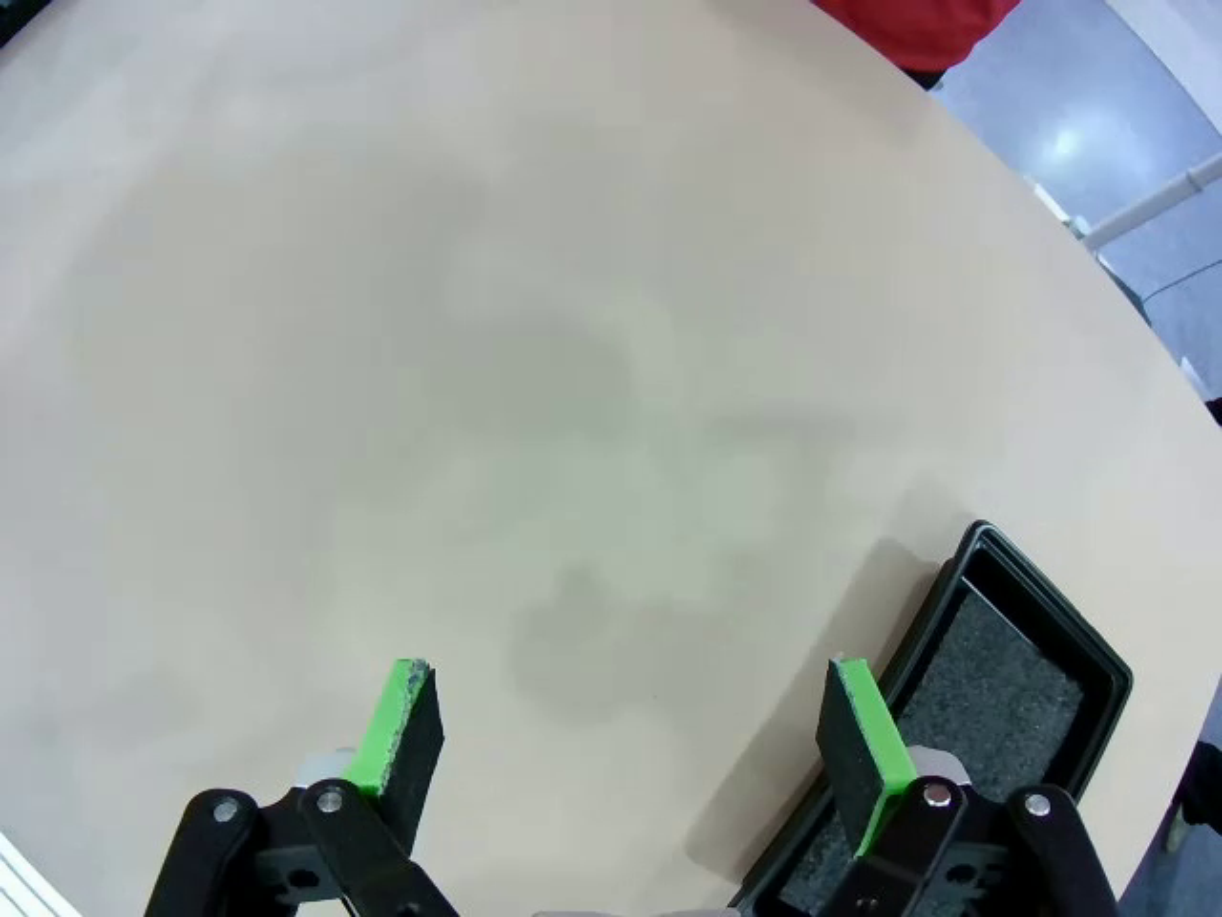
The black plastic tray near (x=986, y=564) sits 0.254 meters from the camera.
